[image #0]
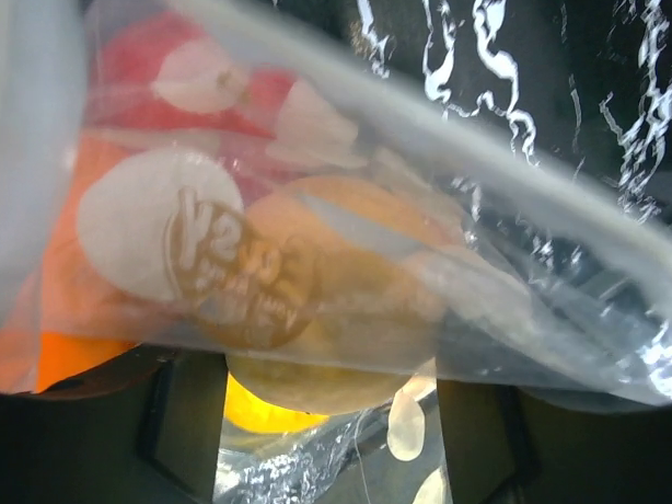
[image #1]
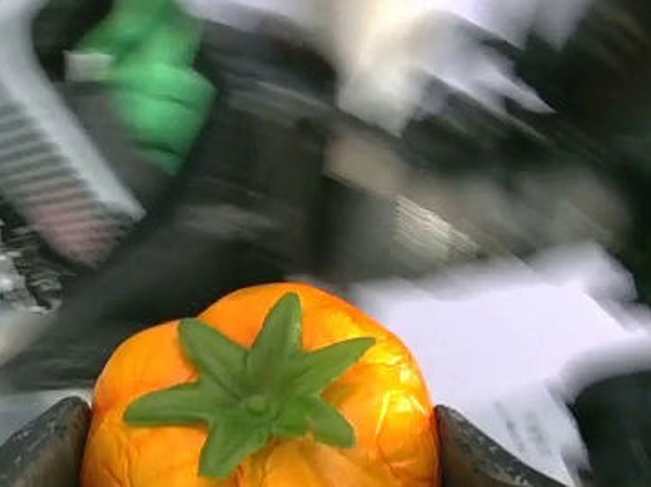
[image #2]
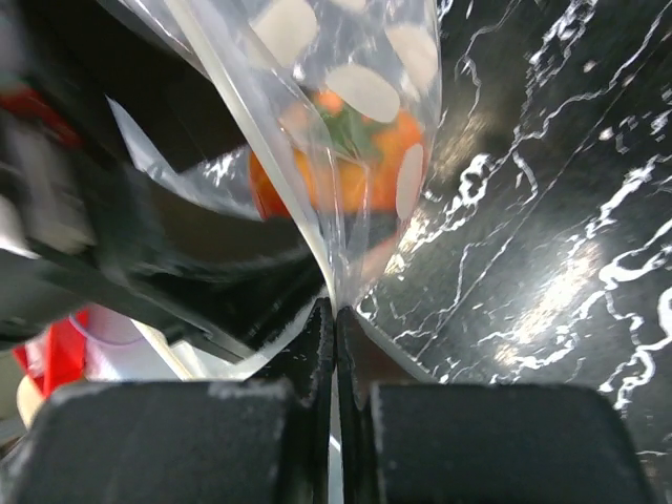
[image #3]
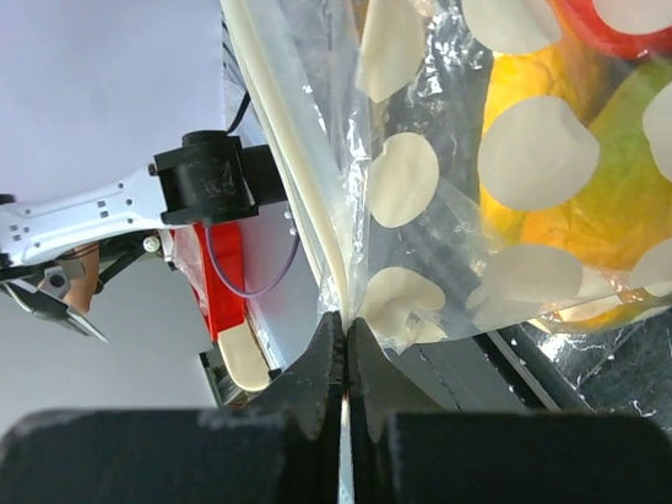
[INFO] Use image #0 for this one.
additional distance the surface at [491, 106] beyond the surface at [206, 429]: 14.8 cm
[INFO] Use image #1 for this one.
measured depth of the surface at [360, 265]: 20.2 cm
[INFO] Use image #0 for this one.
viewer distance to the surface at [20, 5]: 15.4 cm
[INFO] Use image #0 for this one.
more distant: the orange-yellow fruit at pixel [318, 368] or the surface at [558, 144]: the surface at [558, 144]
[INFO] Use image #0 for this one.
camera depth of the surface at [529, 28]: 24.7 cm
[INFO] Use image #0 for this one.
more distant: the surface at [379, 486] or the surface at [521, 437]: the surface at [379, 486]
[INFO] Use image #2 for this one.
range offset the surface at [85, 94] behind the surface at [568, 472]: 8.9 cm
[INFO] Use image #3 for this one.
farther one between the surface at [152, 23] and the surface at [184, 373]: the surface at [184, 373]
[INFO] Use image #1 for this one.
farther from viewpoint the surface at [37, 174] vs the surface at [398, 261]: the surface at [37, 174]
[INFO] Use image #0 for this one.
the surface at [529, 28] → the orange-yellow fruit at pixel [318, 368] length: 23.9 cm
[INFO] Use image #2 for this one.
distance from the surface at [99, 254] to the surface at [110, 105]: 6.1 cm
